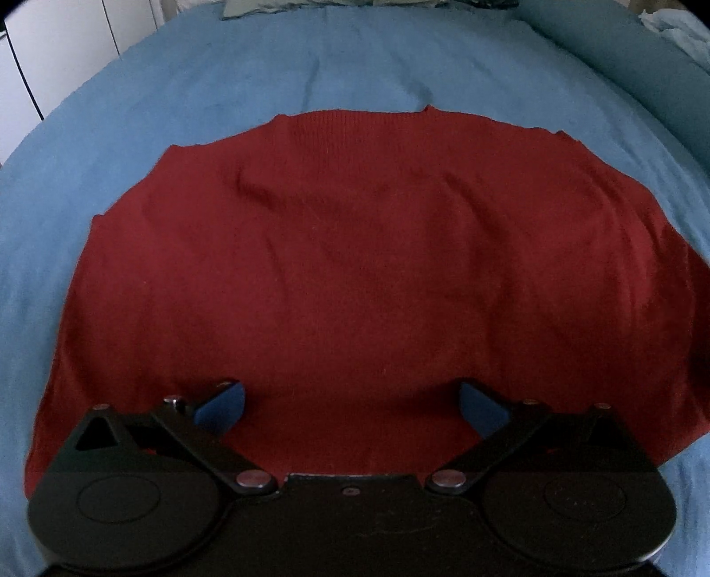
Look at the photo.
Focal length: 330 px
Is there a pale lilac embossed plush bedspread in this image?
nope
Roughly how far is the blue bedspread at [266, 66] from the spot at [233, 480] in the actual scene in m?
roughly 0.478 meters
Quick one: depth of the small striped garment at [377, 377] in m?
This photo doesn't show any small striped garment.
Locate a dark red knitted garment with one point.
[355, 266]
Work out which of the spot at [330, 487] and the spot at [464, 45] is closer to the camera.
the spot at [330, 487]
